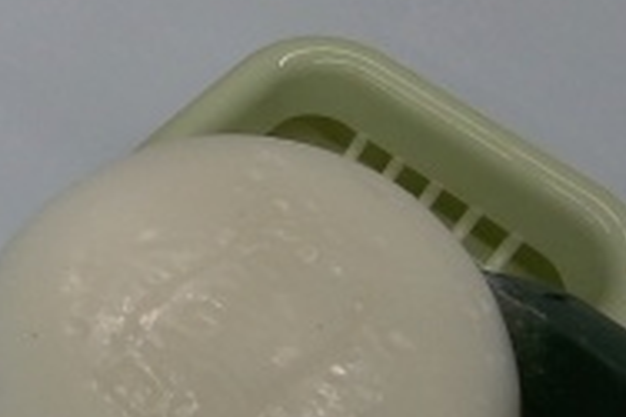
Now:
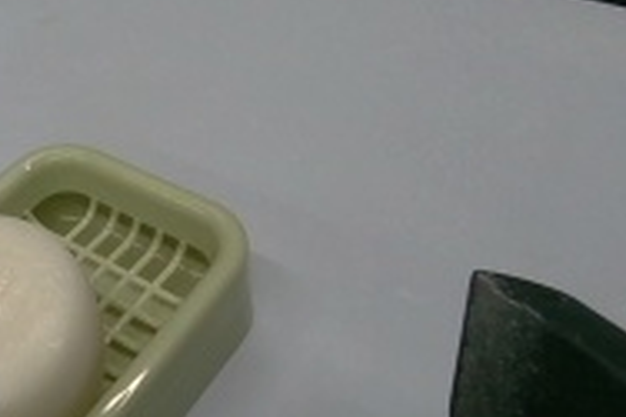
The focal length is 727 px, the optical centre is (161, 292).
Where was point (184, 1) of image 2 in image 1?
out of view
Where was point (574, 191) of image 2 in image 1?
out of view
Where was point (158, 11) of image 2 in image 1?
out of view
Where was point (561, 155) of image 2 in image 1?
out of view
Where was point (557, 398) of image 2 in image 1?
on the gripper
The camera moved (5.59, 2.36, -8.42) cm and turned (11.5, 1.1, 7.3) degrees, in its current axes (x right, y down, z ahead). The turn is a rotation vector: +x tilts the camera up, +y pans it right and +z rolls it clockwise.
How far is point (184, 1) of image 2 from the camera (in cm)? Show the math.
In image 1: out of view, so can't triangulate
Estimated depth ≈ 33.9 cm
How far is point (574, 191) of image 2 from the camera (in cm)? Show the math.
In image 1: out of view, so can't triangulate
Estimated depth ≈ 24.8 cm
